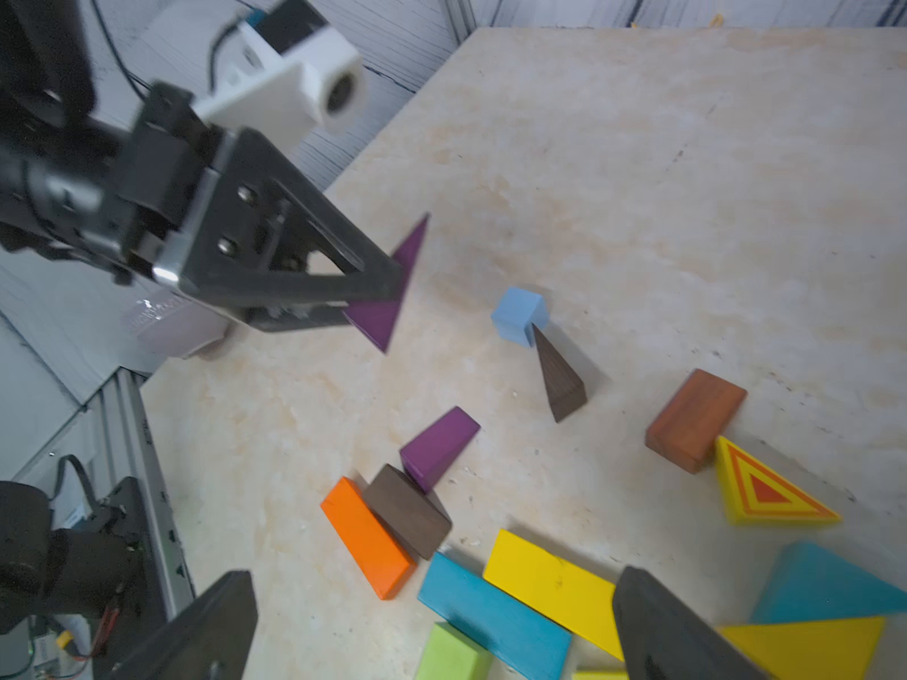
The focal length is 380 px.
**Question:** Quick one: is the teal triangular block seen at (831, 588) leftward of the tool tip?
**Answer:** Nope

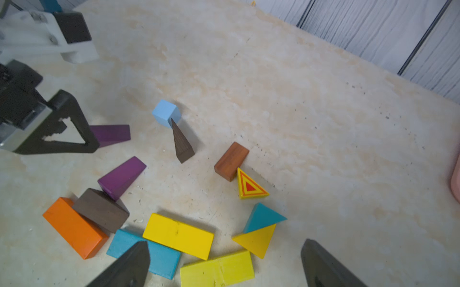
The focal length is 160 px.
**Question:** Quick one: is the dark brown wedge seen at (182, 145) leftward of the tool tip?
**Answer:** Yep

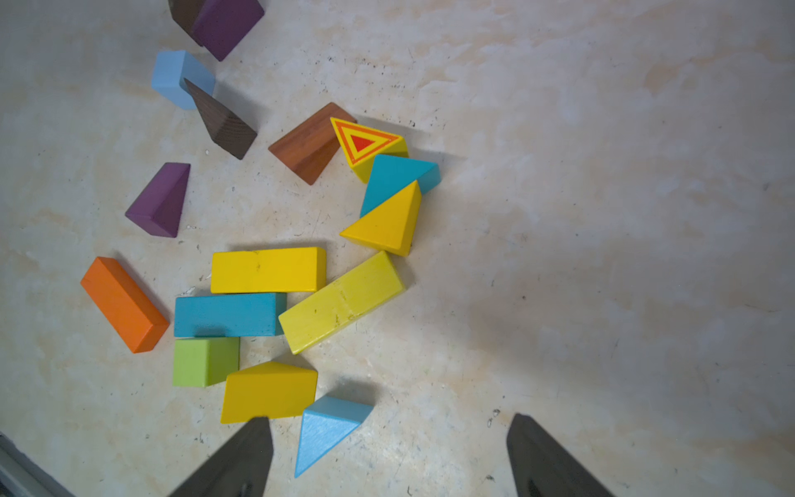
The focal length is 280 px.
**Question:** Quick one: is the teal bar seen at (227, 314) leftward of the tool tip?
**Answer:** Yep

